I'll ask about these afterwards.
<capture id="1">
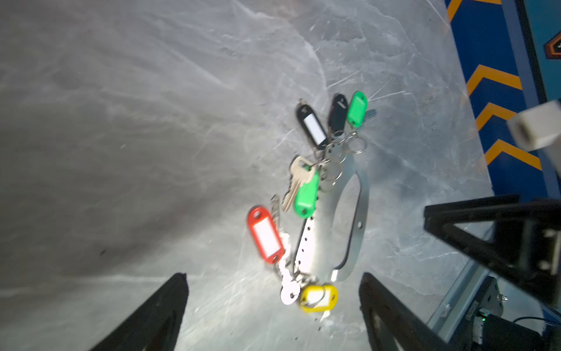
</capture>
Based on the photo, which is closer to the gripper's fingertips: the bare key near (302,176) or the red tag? the red tag
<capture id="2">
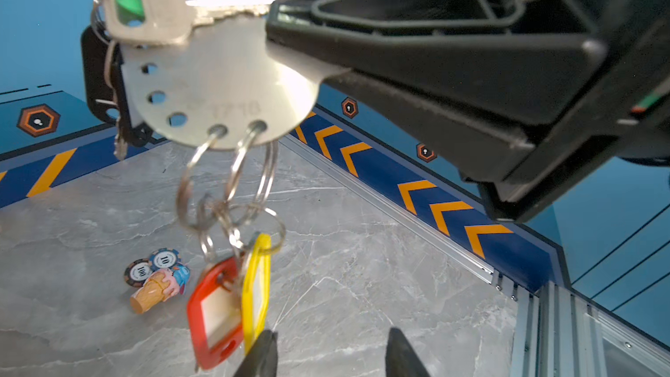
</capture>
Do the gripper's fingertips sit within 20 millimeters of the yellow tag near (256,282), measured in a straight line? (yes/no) no
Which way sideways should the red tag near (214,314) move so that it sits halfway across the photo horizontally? right
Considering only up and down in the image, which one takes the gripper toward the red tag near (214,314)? up
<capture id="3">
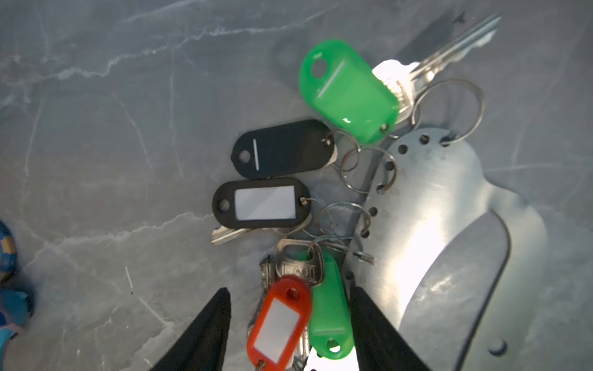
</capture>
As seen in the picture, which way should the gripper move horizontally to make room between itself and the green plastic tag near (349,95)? left
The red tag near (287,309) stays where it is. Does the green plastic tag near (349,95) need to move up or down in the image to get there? down
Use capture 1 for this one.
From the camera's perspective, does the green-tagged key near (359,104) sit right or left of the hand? right
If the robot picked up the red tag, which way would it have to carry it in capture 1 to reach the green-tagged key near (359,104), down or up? up
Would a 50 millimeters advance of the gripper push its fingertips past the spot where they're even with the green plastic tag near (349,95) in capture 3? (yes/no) yes
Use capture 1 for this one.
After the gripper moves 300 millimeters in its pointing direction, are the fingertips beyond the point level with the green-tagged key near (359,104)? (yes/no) yes
